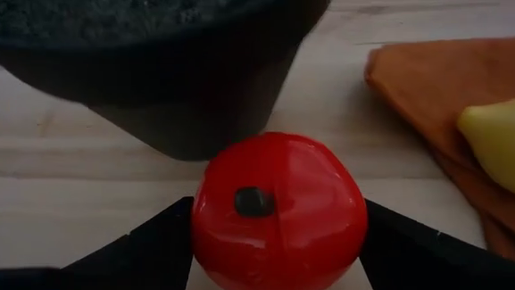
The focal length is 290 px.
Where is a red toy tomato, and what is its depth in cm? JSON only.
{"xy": [279, 213], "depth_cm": 8.0}
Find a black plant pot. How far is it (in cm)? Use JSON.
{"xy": [185, 86], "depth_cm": 6.5}
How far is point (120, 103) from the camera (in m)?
0.07
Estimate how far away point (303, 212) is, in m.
0.08
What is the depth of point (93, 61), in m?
0.05
